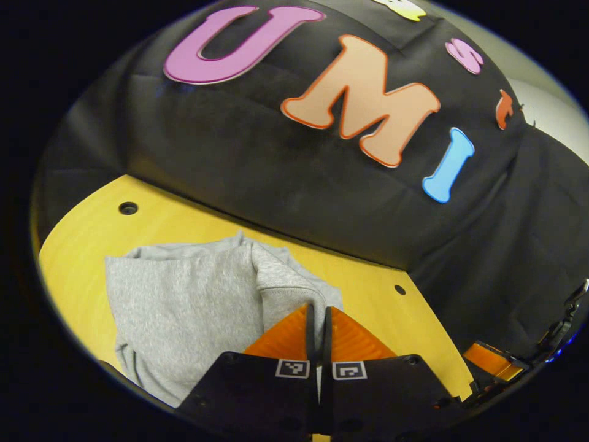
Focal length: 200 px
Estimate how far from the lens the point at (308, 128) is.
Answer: The camera is 14.3 in from the point at (308, 128).
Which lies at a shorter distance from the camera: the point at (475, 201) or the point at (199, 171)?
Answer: That's the point at (199, 171).
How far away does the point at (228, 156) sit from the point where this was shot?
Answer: The depth is 15.2 in.
